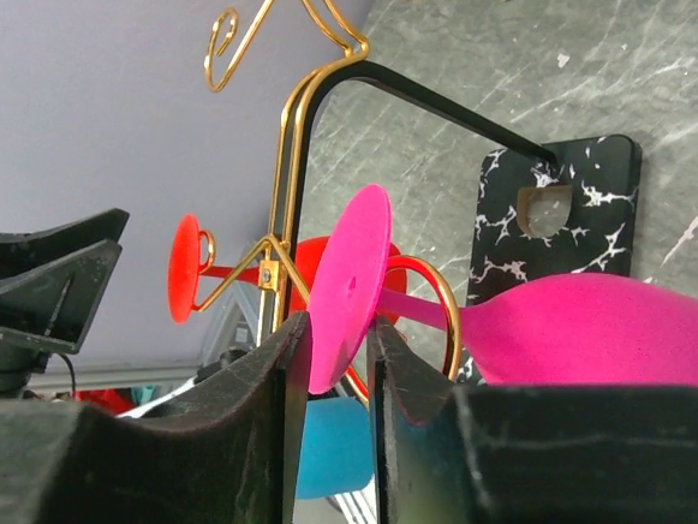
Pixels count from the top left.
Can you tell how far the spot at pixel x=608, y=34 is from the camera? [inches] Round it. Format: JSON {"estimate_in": 16}
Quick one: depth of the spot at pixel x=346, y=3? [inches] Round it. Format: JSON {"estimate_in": 26}
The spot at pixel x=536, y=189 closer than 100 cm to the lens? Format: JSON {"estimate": true}
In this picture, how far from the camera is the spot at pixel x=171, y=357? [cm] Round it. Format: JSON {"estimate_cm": 92}
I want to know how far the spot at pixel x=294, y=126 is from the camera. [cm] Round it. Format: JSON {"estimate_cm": 24}
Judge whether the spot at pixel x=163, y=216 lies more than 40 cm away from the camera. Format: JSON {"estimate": true}
